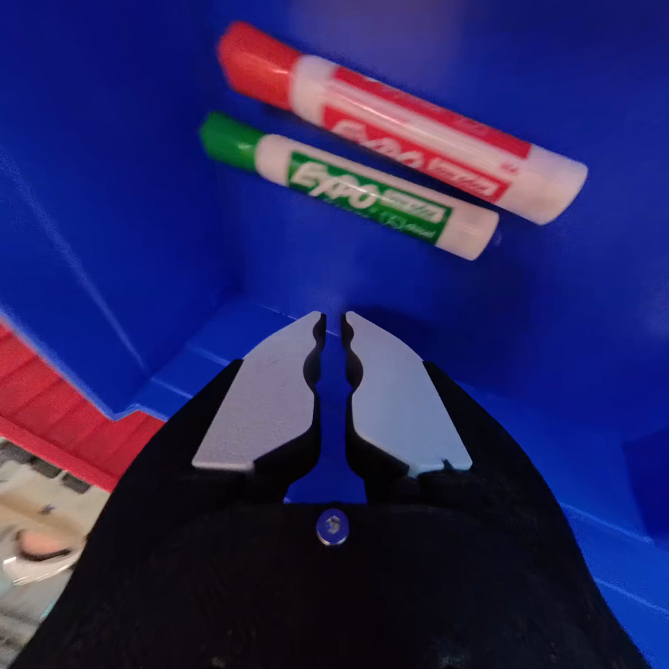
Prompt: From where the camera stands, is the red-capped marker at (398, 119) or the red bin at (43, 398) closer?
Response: the red-capped marker

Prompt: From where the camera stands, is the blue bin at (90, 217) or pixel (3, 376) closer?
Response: the blue bin at (90, 217)

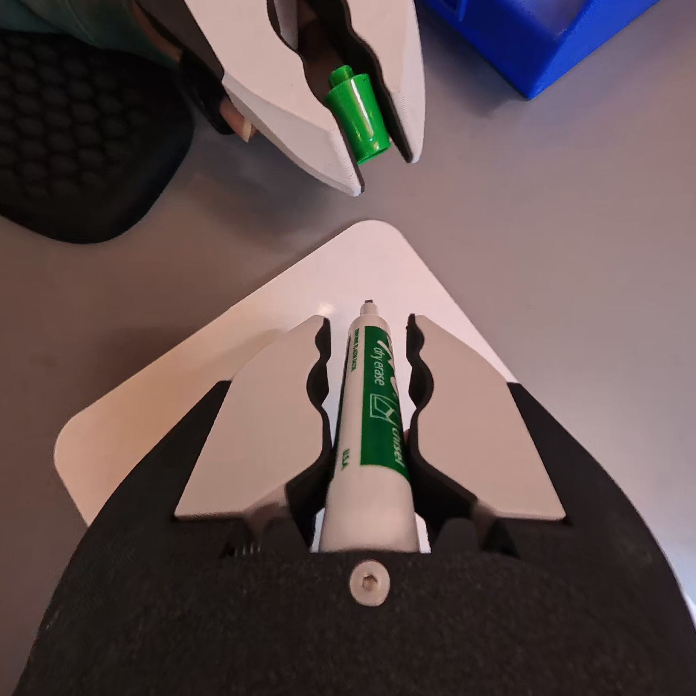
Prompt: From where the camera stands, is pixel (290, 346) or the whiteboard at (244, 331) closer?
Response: pixel (290, 346)

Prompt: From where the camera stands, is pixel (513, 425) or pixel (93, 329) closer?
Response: pixel (513, 425)

